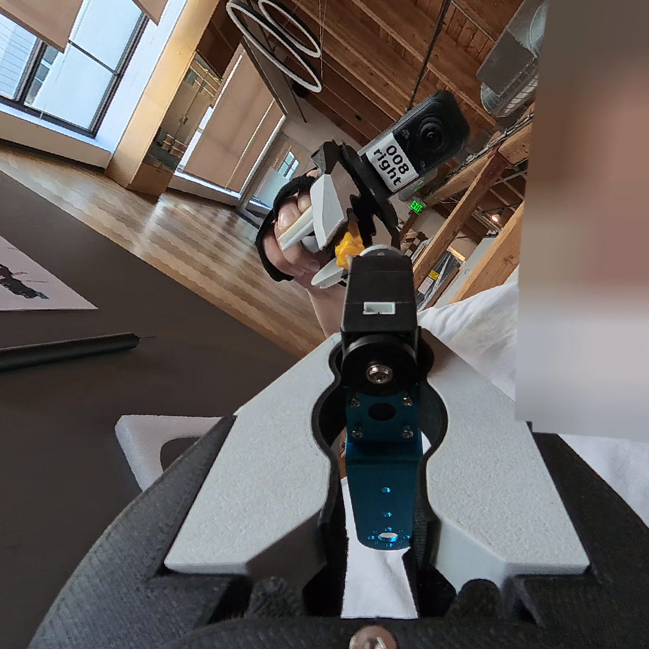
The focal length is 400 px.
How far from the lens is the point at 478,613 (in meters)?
0.05

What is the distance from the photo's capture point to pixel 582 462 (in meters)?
0.07

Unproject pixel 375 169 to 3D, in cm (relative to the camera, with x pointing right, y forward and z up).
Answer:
(4.8, 35.6, 12.8)

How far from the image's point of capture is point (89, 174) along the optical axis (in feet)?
18.81

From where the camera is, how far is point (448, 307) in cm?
45.8

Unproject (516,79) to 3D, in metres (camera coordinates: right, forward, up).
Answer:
(1.322, 2.746, 1.620)

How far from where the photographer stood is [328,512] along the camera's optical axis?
0.07m

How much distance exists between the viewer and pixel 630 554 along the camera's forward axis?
53 millimetres

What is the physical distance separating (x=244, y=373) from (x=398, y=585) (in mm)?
344

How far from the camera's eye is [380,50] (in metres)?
5.36

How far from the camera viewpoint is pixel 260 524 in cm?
6.9

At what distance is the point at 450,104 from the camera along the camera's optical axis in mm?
301

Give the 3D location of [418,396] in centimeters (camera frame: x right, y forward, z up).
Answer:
(2.7, 10.7, -2.1)
